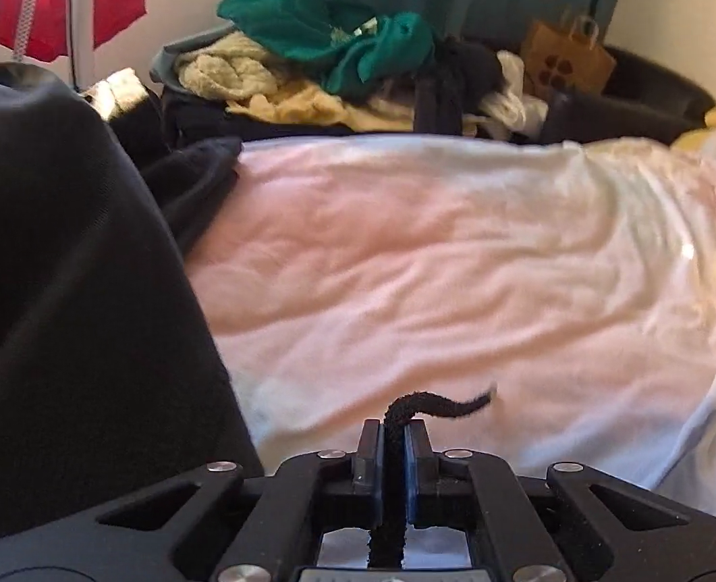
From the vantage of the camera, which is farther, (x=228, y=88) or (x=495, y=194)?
(x=228, y=88)

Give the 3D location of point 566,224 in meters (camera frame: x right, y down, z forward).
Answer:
(0.210, -0.069, 0.477)

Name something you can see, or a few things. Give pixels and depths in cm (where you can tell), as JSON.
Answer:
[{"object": "drawstring", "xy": [436, 406]}, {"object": "garment", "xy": [18, 280], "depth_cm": 16.4}]

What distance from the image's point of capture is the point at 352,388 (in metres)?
0.280

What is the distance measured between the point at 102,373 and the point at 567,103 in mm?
1157

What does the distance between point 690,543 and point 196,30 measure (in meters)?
1.645

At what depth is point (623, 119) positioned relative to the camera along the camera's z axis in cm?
106.1

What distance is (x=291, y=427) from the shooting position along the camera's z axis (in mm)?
250

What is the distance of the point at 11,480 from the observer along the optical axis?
0.125m

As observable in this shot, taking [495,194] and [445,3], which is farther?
[445,3]

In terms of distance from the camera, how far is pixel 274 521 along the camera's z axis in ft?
0.244

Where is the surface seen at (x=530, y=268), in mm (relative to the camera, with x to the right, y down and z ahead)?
(144, -20, 403)

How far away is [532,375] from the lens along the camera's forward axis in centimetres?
31.1

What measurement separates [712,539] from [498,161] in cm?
51.4

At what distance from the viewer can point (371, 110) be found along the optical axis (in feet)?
3.933

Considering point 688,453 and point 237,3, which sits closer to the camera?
point 688,453

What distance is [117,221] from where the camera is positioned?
19.6 cm

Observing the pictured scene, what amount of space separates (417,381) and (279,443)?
0.093 meters
